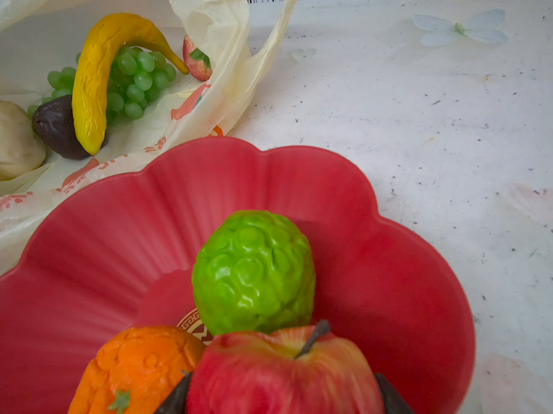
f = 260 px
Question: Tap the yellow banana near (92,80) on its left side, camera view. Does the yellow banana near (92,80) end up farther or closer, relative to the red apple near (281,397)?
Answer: Closer.

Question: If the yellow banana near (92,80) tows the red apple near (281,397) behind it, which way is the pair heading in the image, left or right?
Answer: Left.

